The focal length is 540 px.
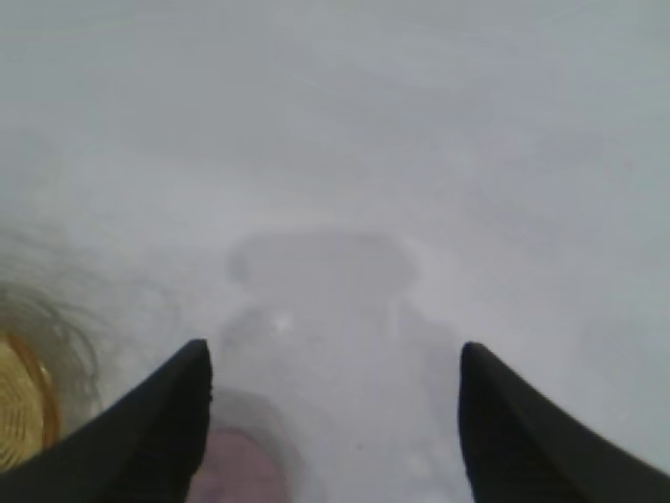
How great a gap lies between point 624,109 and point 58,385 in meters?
0.288

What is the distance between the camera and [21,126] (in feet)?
0.833

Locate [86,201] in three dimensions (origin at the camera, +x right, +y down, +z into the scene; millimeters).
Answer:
(-115, -18, 248)

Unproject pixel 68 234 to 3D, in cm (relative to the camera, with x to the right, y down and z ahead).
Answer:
(-12.2, -0.3, 24.5)

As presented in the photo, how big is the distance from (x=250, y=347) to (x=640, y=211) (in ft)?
0.623

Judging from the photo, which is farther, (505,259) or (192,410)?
(505,259)

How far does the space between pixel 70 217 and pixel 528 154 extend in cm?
21.4

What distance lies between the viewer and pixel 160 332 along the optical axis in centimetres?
23.8

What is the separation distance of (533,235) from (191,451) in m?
0.190

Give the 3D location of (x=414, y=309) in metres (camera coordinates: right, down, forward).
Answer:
(0.034, 0.031, 0.240)

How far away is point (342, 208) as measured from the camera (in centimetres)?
24.9

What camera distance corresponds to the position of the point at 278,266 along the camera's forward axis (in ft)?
0.797

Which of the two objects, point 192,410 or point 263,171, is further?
point 263,171

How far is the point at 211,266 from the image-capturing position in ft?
0.797

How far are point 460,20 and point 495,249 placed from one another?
0.115 metres

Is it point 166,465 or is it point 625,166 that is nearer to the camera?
point 166,465

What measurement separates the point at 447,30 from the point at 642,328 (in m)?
0.167

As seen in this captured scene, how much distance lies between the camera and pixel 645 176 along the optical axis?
25.5 cm

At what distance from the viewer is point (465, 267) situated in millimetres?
244

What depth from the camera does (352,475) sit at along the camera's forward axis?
0.750ft

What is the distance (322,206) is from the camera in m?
0.249
